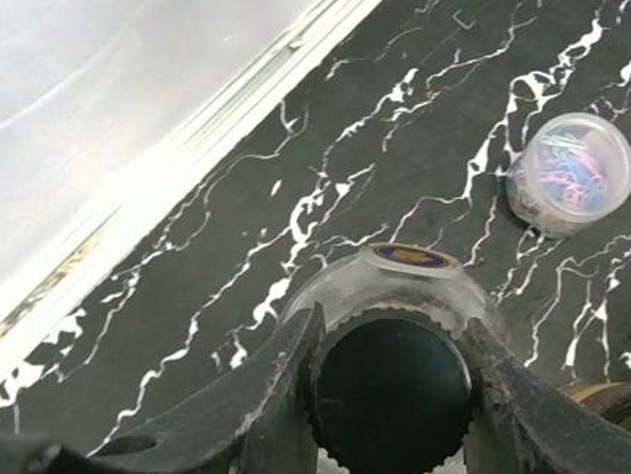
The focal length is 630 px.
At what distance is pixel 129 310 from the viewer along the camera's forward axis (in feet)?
1.218

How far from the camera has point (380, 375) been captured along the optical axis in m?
0.109

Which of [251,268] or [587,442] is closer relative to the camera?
[587,442]

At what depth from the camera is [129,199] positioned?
1.270ft

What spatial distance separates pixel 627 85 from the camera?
0.390 m

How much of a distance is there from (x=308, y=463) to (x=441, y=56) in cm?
33.6

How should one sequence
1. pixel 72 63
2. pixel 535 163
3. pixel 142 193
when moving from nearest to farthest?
1. pixel 72 63
2. pixel 535 163
3. pixel 142 193

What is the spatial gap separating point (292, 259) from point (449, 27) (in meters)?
0.182

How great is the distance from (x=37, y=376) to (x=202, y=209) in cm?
12.7

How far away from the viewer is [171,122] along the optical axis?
0.385 m

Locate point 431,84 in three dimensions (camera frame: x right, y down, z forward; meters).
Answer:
(0.074, -0.096, 0.396)

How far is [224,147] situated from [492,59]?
178 mm

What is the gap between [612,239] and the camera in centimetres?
36.6

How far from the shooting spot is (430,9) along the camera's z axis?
0.408m

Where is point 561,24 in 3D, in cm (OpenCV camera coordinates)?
(16.3, -14.1, 40.2)

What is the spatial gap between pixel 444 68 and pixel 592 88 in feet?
0.317

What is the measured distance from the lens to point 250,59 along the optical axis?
0.402 m

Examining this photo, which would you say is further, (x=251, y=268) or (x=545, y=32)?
(x=545, y=32)

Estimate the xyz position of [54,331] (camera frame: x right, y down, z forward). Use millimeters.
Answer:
(-143, 53, 371)

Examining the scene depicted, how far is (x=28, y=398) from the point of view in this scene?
36.3 cm

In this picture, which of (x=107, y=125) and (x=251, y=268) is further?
(x=251, y=268)

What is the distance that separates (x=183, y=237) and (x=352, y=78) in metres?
0.142

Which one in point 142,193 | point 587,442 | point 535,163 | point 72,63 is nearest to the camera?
point 587,442
